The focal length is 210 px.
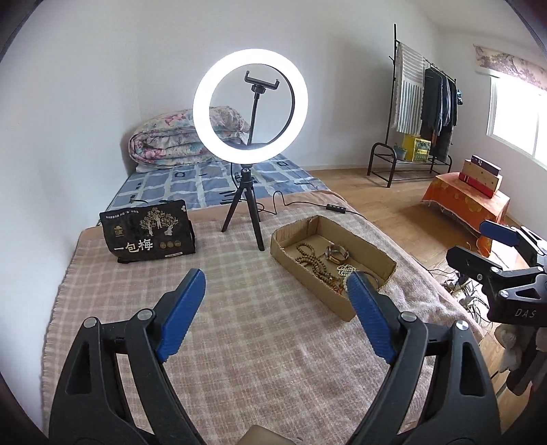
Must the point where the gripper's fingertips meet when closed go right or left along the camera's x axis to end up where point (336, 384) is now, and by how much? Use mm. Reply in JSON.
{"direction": "right", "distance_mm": 99}

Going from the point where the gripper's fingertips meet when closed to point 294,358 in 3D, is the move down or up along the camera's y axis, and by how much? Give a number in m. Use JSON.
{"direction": "down", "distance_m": 0.202}

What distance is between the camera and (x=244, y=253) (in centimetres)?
51.5

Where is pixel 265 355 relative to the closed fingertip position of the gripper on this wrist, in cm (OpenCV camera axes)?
(-1.3, 19.5, 16.3)

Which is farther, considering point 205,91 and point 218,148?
point 218,148

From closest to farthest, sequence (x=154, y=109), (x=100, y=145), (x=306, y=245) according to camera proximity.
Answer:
1. (x=306, y=245)
2. (x=100, y=145)
3. (x=154, y=109)

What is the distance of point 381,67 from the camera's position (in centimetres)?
167.3

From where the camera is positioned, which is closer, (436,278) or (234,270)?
(234,270)

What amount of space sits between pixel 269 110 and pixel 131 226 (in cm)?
156.5

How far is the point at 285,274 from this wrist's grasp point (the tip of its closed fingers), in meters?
0.341

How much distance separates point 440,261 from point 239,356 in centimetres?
121.1

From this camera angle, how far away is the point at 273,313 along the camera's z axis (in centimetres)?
37.0

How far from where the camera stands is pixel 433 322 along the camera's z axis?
0.315m

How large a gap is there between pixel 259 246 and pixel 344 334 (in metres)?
0.301

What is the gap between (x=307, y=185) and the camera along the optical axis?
939 millimetres

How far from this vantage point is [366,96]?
5.971 ft

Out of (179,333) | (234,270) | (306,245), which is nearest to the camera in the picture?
(179,333)

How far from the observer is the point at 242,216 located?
66.2 centimetres

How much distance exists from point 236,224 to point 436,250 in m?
1.210

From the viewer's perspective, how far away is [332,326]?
0.343 m

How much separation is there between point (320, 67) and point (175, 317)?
2.086m

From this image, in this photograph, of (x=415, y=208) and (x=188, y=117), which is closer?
(x=188, y=117)

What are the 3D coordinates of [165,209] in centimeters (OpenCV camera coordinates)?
(-24.6, -1.5, 43.5)

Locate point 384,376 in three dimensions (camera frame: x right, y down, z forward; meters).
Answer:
(0.187, 0.271, 0.241)

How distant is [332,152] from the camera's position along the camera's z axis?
6.745 feet

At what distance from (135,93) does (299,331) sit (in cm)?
167.9

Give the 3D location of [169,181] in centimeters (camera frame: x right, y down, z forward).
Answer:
(-51.8, -17.2, 94.1)
